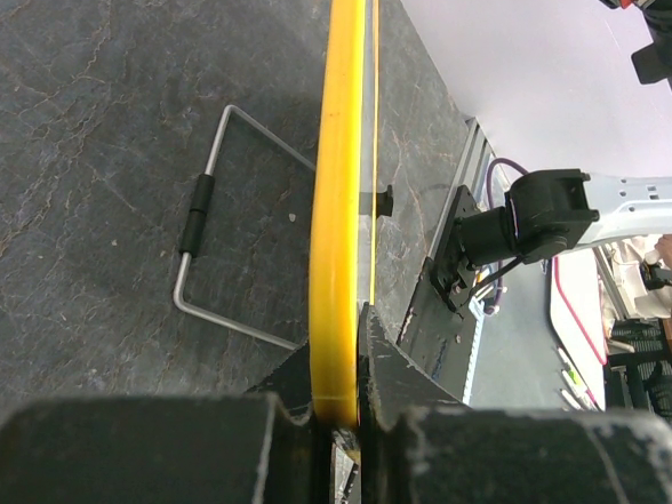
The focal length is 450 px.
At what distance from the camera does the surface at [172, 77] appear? 290 millimeters.
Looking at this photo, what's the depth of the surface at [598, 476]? 29 millimeters.
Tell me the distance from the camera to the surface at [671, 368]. 3304 millimeters.
